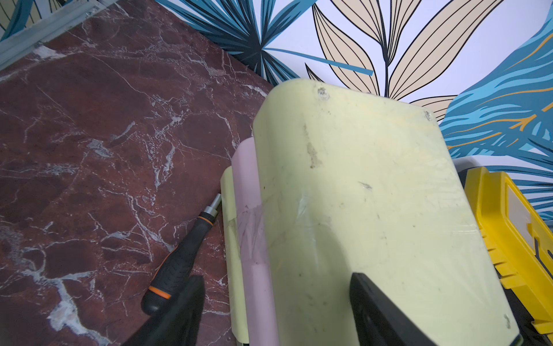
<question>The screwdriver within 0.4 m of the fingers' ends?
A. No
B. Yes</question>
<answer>B</answer>
